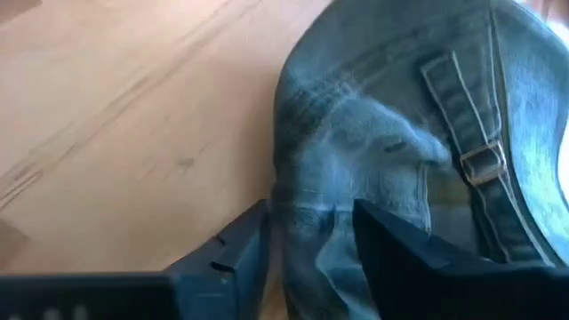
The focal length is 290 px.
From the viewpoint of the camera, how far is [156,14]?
110 millimetres

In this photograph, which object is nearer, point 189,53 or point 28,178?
point 28,178

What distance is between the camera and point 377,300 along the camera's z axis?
0.09 metres

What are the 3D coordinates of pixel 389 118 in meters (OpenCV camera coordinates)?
(0.048, -0.020, 0.135)

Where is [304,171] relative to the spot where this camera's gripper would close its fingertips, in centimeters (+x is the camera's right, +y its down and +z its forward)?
(-0.4, -1.5, 0.0)

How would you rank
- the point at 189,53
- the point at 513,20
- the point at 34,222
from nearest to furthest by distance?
1. the point at 34,222
2. the point at 189,53
3. the point at 513,20

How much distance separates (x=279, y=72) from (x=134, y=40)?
0.06 metres

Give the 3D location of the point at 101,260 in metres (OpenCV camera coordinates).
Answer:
(-0.055, 0.029, 0.084)

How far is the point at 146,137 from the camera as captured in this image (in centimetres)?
9.8

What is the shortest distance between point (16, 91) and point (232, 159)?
0.07 metres

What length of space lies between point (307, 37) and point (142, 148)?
8.6 centimetres

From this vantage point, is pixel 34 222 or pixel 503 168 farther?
pixel 503 168

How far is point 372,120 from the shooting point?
13.0 centimetres

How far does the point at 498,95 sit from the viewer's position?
149 millimetres

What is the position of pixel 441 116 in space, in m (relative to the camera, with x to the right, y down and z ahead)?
(0.079, -0.023, 0.149)

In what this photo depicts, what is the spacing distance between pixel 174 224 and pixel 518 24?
0.18 meters

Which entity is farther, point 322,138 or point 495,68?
point 495,68

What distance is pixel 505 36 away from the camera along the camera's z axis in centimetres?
14.3

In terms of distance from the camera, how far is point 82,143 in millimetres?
90

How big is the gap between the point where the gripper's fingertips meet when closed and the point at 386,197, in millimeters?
38

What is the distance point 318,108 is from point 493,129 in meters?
0.10

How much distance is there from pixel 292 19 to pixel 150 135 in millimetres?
86

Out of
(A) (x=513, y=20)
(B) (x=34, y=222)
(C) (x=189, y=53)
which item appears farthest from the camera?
(A) (x=513, y=20)

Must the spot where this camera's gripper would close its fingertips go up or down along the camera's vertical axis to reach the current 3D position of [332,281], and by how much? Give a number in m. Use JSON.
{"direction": "down", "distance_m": 0.025}

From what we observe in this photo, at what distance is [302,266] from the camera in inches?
4.00

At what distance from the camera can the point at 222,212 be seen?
0.10 metres

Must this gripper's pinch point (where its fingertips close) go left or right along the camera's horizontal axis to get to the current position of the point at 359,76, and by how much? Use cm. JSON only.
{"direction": "right", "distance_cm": 2.3}
